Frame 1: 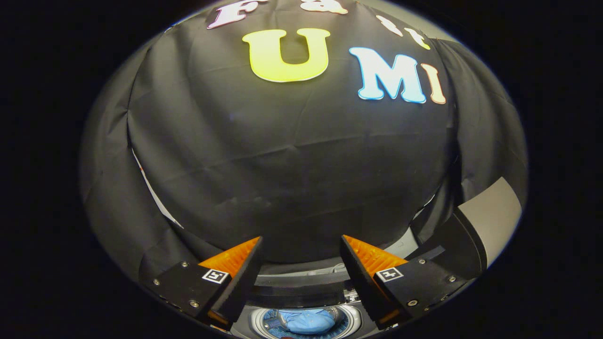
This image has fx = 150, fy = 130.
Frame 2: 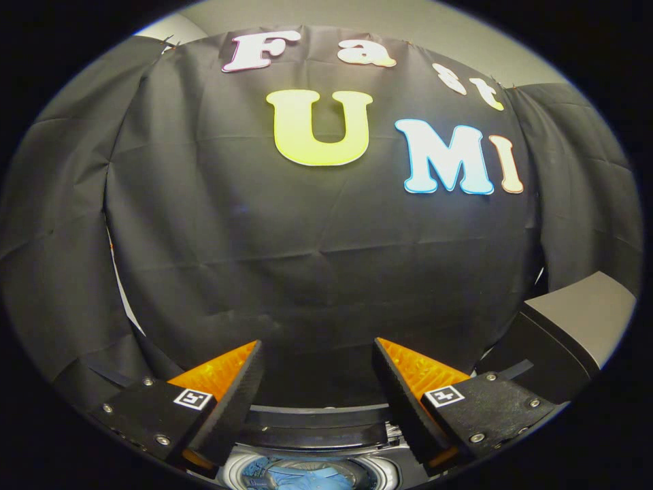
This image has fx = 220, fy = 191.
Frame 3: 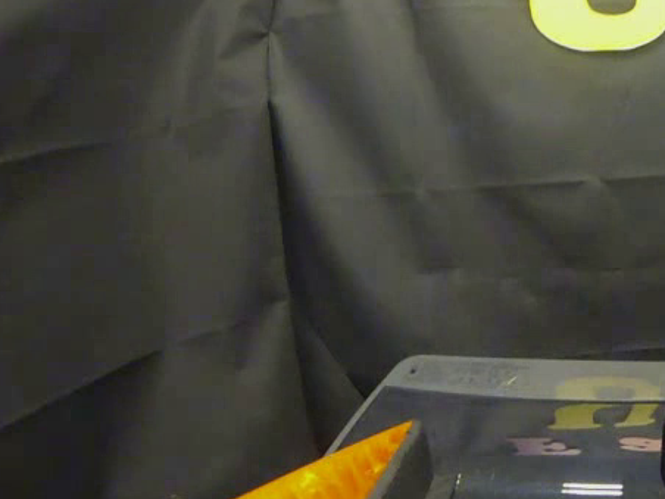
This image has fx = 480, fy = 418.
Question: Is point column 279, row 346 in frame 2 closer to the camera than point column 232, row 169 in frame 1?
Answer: No

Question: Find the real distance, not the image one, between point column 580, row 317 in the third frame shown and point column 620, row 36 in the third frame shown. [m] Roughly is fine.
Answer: 0.62 m

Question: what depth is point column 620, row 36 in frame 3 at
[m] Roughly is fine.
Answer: 0.67 m

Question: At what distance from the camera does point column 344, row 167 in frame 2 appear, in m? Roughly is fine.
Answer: 0.60 m

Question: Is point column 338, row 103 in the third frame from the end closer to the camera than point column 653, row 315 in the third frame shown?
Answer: Yes

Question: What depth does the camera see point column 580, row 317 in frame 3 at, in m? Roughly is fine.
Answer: 0.80 m

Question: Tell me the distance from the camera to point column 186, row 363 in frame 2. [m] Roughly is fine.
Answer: 0.49 m

